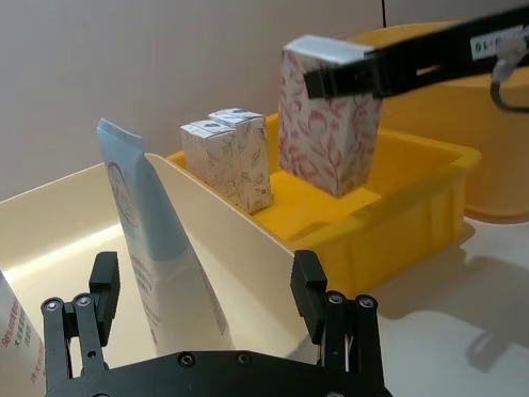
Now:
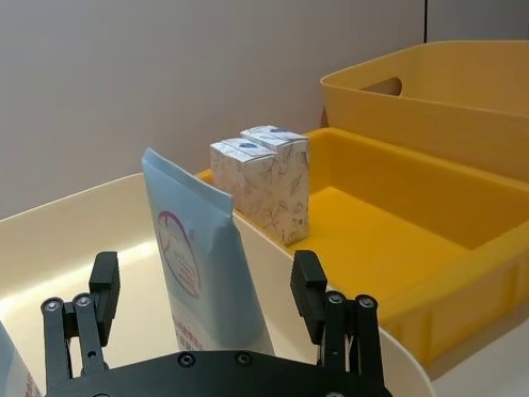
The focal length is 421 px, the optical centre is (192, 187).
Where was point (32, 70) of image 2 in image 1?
[22, 69]
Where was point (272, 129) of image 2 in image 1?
[235, 111]
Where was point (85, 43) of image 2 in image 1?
[67, 43]
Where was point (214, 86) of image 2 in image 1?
[186, 76]
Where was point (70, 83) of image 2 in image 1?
[56, 79]
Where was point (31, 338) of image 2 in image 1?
[30, 300]
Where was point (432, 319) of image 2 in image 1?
[351, 254]
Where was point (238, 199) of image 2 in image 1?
[203, 171]
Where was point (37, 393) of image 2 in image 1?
[22, 311]
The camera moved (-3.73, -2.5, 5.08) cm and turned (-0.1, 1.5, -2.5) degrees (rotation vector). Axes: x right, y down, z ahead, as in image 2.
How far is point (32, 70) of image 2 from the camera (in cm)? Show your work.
Same point in image 1: (22, 69)
Lens distortion: small
Corrected for the turn = (22, 69) rotated by (0.1, -1.5, 2.5) degrees = (14, 59)
Shift in x = 14 - 32 = -18 px
Pixels from centre = 14 - 192 = -178 px
Depth = (focal length × move right - pixels from centre × move ahead) / shift = (421 × (-3.73) - (-178) × 5.08) / (-18) = (-1570.33 - (-904.24)) / (-18) = -666.09 / (-18) = 37.0 cm
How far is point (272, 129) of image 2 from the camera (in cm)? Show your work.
Same point in image 1: (235, 111)
Lens distortion: small
Corrected for the turn = (235, 111) rotated by (0.1, -1.5, 2.5) degrees = (227, 112)
Shift in x = 227 - 272 = -45 px
Pixels from centre = 227 - 192 = 35 px
Depth = (focal length × move right - pixels from centre × move ahead) / shift = (421 × (-3.73) - 35 × 5.08) / (-45) = (-1570.33 - 177.8) / (-45) = -1748.13 / (-45) = 38.8 cm
